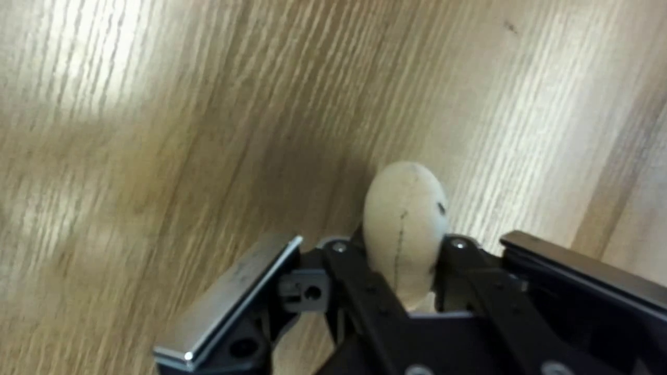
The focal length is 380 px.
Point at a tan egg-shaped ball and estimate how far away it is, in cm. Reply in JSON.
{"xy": [406, 208], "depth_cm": 13.5}
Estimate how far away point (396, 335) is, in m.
0.078
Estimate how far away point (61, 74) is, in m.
0.138
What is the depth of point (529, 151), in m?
0.197
